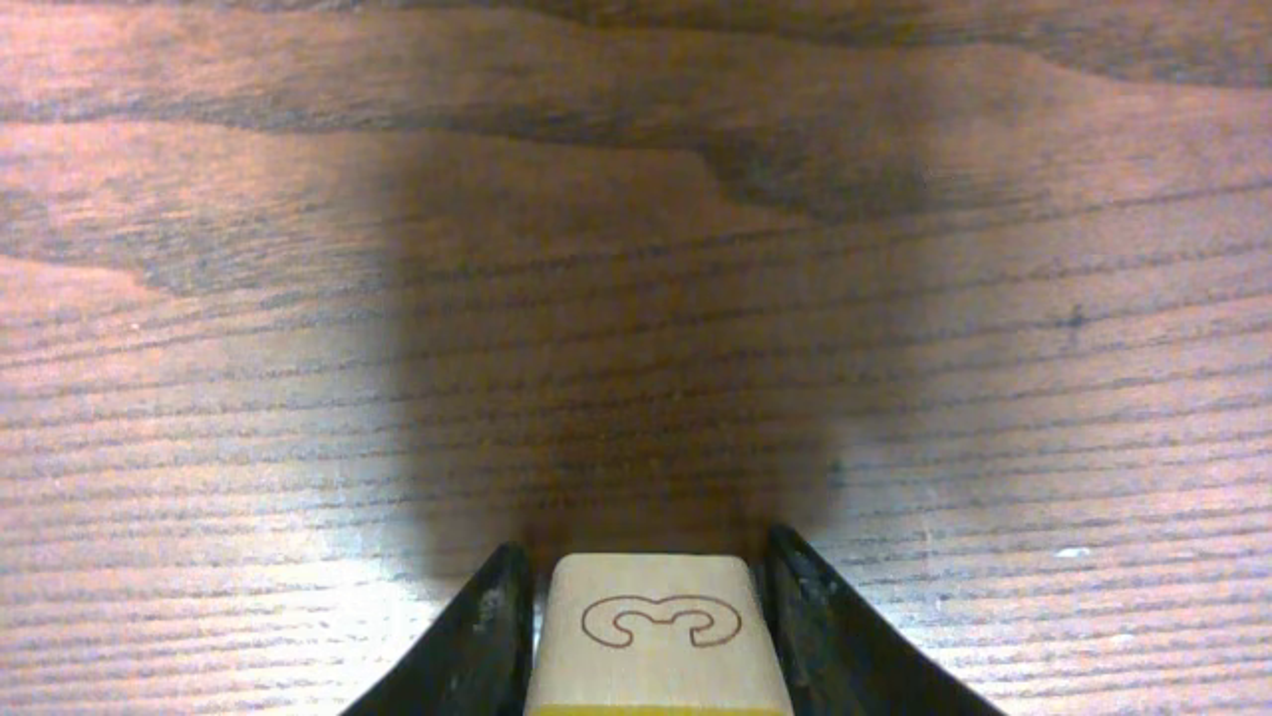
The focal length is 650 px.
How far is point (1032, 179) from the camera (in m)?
0.08
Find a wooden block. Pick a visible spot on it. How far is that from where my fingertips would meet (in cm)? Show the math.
Where the fingertips would meet: pixel (628, 592), depth ≈ 9.5 cm
Wooden block: pixel (656, 645), depth ≈ 7.5 cm
Forward = object depth - fingertip depth = 7.5 - 9.5 = -2.0 cm
Right of the fingertips ≈ 0.3 cm
Down from the fingertips ≈ -0.1 cm
Straight-line distance = √(forward² + right² + down²) = √((-2.0)² + 0.3² + (-0.1)²) = 2.0 cm
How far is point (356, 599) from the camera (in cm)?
10.0
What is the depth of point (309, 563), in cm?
9.9
